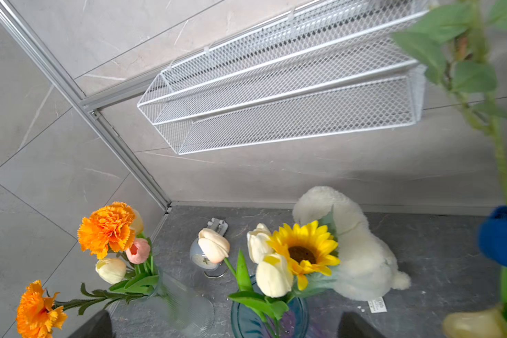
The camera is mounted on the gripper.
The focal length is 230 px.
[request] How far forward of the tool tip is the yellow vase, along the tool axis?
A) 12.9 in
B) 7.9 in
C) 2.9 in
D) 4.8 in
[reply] C) 2.9 in
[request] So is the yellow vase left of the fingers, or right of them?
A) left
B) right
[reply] B) right
